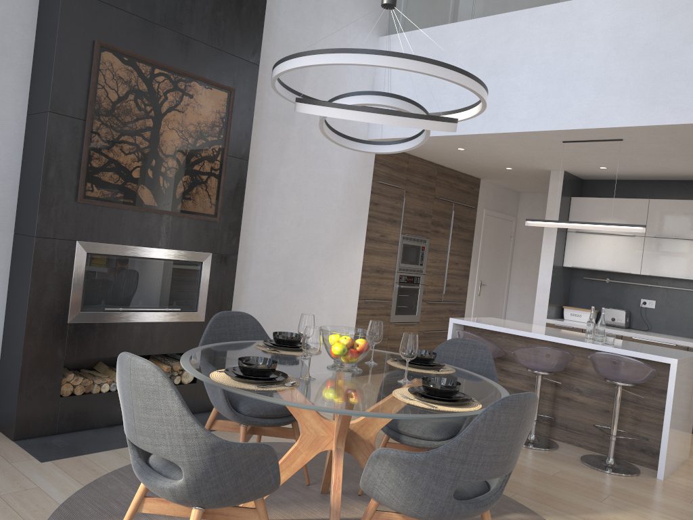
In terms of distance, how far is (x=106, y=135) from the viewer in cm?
375

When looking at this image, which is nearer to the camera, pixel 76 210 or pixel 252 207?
pixel 76 210

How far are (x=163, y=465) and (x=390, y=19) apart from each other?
207 inches

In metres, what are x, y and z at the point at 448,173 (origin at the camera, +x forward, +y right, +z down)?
(7.35, 1.25, -1.06)

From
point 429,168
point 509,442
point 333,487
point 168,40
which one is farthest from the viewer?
point 429,168

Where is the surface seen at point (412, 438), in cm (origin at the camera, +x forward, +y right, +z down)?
(311, 34, 93)

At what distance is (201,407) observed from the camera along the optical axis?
14.8ft

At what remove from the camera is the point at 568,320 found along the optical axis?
22.3 feet

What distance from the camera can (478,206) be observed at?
7.97 metres

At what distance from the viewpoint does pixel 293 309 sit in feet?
18.3

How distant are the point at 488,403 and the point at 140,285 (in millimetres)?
2570

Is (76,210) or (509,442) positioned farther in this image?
(76,210)

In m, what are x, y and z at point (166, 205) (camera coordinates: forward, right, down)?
(4.10, -1.23, -0.37)

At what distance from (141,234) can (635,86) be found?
3726 mm

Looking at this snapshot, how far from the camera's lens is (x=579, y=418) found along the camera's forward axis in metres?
4.77

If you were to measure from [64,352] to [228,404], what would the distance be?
1.29m

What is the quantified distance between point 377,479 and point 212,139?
290 cm

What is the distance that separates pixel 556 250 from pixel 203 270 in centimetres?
408

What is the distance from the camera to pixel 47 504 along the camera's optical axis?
279 centimetres

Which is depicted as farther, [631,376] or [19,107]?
[631,376]

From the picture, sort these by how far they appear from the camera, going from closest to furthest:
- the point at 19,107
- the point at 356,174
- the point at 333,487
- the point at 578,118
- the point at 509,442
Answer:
the point at 509,442, the point at 333,487, the point at 19,107, the point at 578,118, the point at 356,174

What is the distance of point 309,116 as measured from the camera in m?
5.50

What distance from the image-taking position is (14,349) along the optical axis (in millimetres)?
3583
